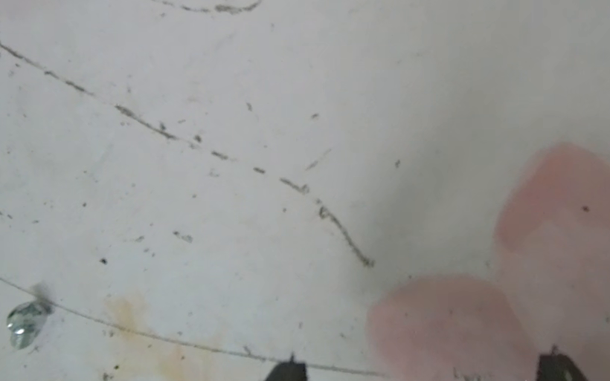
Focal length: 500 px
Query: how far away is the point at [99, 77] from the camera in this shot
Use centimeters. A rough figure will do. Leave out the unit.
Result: 15
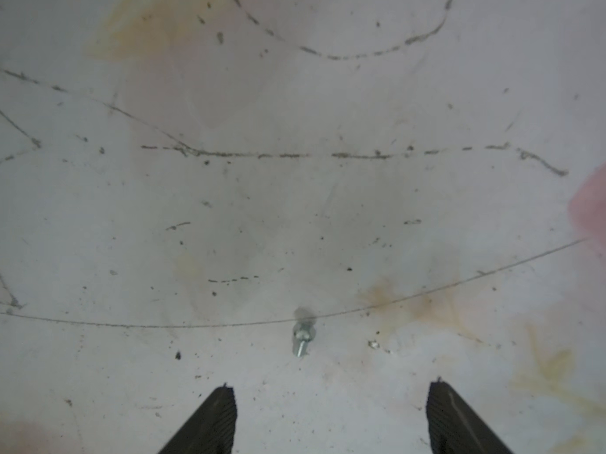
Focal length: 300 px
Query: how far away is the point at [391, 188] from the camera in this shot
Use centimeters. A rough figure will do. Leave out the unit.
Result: 11
